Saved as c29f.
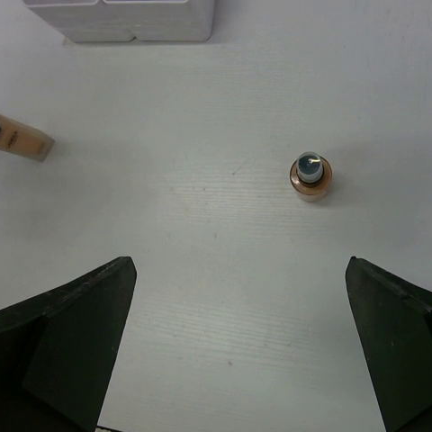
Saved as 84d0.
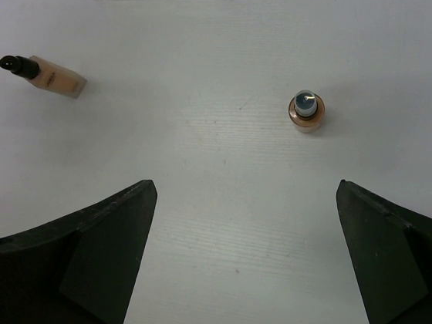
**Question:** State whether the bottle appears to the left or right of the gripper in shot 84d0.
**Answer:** left

